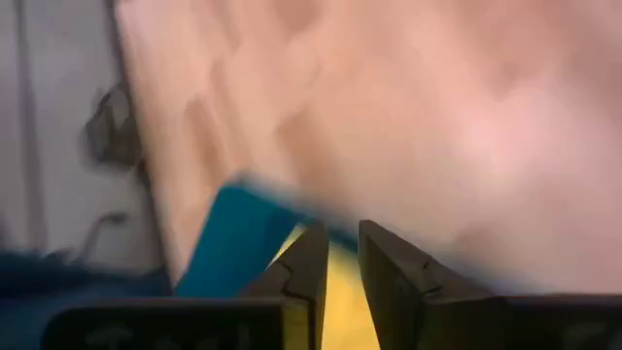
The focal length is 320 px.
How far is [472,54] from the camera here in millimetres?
247

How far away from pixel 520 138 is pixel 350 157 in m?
0.12

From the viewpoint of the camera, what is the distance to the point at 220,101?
1.051 ft

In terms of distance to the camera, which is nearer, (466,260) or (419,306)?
(419,306)

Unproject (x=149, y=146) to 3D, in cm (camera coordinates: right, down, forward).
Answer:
(-17.6, -3.3, 34.0)

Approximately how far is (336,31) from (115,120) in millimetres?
251

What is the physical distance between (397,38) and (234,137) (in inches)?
6.78

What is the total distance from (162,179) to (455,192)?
27.5 centimetres

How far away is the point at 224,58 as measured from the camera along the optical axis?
330 mm

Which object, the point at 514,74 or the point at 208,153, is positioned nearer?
the point at 514,74

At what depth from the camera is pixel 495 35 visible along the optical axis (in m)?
0.24

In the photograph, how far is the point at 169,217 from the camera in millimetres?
312

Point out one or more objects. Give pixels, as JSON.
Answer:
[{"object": "yellow towel", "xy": [340, 311]}]

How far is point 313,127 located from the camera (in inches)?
11.01

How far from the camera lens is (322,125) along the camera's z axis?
0.909 feet

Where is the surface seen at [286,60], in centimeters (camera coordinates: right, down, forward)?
(-2.4, -11.1, 30.4)

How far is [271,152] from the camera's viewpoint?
0.947ft

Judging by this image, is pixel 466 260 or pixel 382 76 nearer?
pixel 466 260
